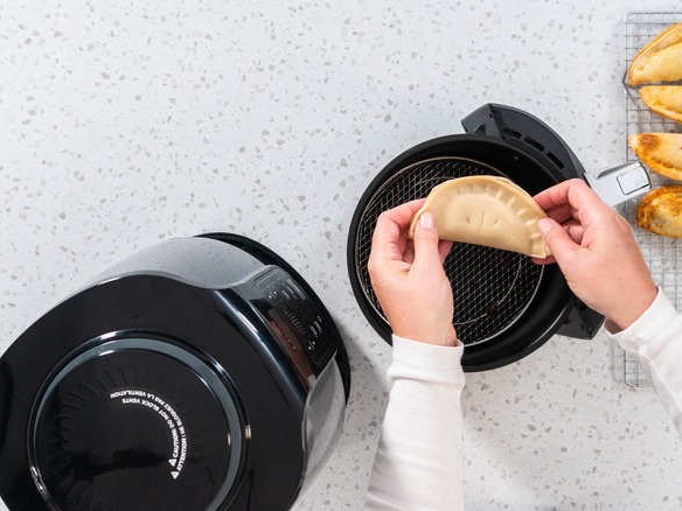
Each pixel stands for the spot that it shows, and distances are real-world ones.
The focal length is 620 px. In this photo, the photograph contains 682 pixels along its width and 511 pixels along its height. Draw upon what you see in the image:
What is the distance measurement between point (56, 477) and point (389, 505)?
274 mm

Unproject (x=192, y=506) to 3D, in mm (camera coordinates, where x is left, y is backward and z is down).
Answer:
(119, -508, 202)

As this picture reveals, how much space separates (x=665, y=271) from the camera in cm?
76

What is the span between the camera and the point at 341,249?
2.60 ft

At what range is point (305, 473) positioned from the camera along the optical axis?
521 millimetres

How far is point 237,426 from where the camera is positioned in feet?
1.65

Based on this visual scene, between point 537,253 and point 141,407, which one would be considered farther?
point 537,253

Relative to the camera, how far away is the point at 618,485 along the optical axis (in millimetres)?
783

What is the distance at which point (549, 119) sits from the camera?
767 millimetres

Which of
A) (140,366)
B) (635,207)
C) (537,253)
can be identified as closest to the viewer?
(140,366)

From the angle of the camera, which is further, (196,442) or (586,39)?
(586,39)

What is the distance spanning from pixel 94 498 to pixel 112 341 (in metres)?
0.13

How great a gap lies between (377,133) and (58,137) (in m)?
0.40

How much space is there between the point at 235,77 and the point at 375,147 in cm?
20

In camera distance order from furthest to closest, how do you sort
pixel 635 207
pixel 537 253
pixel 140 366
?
pixel 635 207
pixel 537 253
pixel 140 366

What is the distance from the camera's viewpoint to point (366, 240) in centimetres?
71

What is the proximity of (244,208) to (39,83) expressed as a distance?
302 millimetres

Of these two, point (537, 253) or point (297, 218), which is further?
point (297, 218)

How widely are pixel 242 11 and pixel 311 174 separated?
0.22 metres

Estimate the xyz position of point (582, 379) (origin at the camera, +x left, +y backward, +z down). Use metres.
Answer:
(-0.31, -0.78, 0.16)

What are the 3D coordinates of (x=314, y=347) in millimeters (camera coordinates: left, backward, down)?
(25, -597, 87)

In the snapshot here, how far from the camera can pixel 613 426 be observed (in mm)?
779

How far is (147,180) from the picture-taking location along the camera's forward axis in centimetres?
80
